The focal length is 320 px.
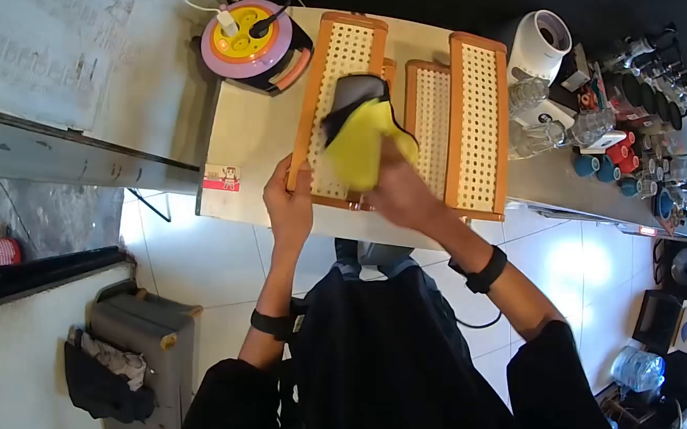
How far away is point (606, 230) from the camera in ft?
5.065

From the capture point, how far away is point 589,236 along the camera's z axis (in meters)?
1.566

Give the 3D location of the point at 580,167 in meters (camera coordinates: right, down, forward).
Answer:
(0.688, -0.124, 0.729)

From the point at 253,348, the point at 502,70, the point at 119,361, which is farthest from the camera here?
the point at 119,361

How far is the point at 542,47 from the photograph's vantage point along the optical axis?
1.796 feet

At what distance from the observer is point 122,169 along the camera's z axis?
443 mm

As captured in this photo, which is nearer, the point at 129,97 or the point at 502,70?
the point at 129,97

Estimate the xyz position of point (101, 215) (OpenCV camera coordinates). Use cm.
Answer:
(-134.8, 2.6, 141.6)

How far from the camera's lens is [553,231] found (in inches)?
61.44

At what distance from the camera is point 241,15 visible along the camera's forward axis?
0.522 metres

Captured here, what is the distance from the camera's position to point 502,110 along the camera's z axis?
1.494 feet

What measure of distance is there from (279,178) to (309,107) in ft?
0.366

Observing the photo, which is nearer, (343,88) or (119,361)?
(343,88)

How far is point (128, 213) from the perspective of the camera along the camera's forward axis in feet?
4.666

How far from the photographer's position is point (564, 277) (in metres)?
1.581

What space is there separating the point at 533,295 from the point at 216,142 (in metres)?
0.607

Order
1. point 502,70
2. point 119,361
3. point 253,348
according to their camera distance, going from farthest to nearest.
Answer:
point 119,361, point 502,70, point 253,348

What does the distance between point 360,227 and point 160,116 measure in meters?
0.471

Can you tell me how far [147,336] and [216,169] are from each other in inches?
34.71

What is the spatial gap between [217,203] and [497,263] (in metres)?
0.509

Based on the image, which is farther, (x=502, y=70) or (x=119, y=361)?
(x=119, y=361)

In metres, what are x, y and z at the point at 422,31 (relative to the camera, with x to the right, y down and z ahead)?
(0.178, -0.397, 0.600)

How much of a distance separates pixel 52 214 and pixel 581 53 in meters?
2.605
